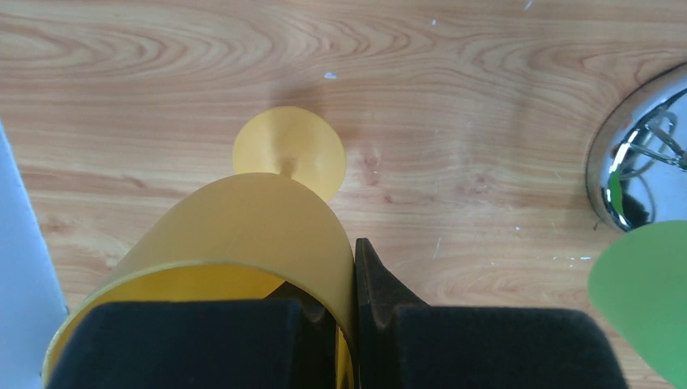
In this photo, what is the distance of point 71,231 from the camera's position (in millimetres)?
339

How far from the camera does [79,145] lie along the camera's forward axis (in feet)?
0.991

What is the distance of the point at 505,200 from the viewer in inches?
11.58

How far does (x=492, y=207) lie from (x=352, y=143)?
131 mm

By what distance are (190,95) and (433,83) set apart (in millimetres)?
191

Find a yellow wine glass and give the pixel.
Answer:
[243, 235]

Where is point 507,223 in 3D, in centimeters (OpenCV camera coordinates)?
(13.7, 2.2, 30.2)

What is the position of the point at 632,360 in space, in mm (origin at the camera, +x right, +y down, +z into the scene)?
(287, 165, 351)

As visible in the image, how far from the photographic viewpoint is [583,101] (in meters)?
0.258

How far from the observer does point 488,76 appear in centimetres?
25.6

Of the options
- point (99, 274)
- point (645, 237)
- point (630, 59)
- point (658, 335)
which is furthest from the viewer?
point (99, 274)

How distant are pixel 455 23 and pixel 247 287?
8.84 inches

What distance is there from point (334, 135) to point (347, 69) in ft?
0.229

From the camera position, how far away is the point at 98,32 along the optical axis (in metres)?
0.263

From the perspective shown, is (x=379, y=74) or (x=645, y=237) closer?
(x=645, y=237)

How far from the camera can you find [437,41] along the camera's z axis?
0.250 m

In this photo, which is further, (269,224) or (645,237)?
(645,237)

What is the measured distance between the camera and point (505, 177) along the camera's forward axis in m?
0.286
